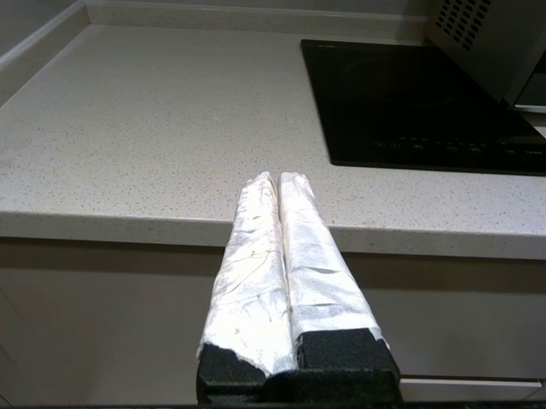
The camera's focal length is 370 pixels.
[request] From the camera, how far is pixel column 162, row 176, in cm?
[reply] ~41.7 centimeters
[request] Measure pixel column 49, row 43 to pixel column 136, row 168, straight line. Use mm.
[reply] ~393 millimeters
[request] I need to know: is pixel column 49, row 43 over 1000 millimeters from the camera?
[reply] no
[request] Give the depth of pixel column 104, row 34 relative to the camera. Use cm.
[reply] ~74.3 centimeters
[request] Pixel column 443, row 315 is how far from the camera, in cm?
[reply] ~55.1 centimeters
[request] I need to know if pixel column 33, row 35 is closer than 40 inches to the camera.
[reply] yes
